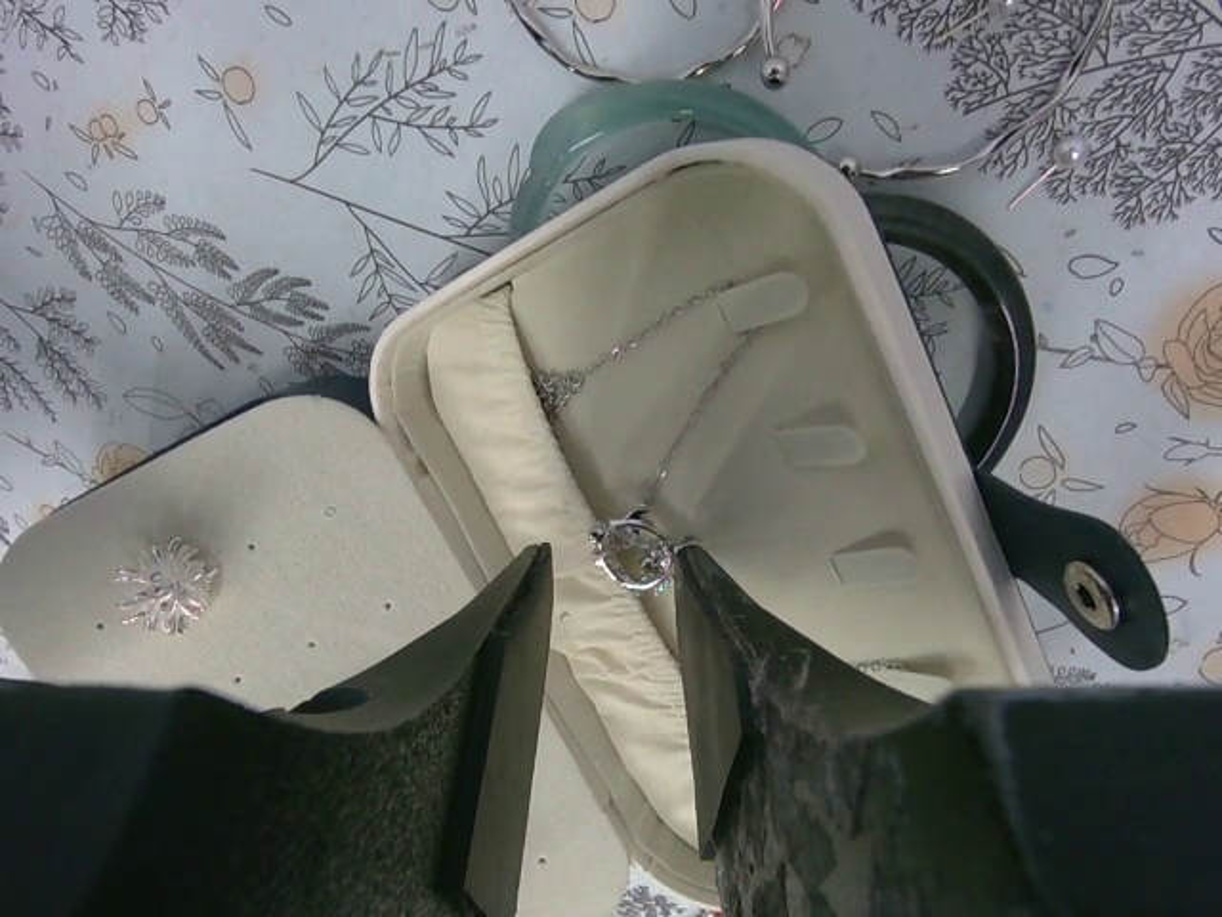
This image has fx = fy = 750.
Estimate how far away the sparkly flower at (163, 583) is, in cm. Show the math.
Physical size ≈ 2.2 cm
Edges: (148, 629), (179, 539)
Size in pixels = sqrt((179 - 148)^2 + (629 - 539)^2) = 95 px
Distance = focal length * physical size / size in pixels = 750 * 2.2 / 95 = 17.4 cm
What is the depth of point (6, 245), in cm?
20.5
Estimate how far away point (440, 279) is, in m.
0.179
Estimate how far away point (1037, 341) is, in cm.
15.3
